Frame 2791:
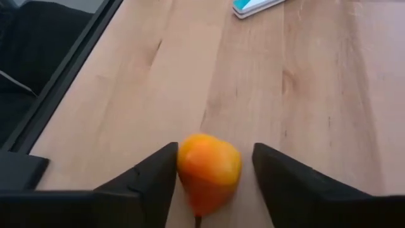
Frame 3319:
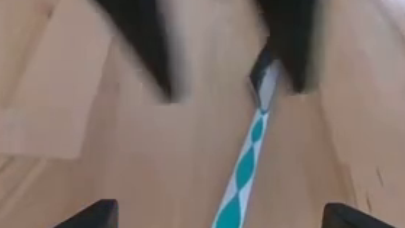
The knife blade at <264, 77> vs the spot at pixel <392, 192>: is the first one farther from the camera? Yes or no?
yes

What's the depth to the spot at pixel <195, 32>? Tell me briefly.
I'd estimate 34.3 centimeters.

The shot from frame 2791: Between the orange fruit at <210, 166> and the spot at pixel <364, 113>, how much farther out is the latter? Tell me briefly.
Around 2.9 centimeters deeper.

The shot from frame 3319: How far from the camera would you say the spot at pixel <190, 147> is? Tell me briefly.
That's 25.6 centimeters.

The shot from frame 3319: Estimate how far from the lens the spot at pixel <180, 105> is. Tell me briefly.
28.1 centimeters.

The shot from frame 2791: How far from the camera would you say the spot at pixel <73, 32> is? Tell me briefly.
41.9 centimeters.

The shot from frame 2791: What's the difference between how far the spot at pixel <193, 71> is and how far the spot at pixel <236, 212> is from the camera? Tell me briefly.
The gap is 4.5 centimeters.

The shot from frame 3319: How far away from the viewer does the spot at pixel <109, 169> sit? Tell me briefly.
Estimated at 23.8 centimeters.

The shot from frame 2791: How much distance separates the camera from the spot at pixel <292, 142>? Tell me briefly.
That's 11.6 centimeters.

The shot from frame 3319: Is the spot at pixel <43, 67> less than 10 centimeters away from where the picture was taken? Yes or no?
no

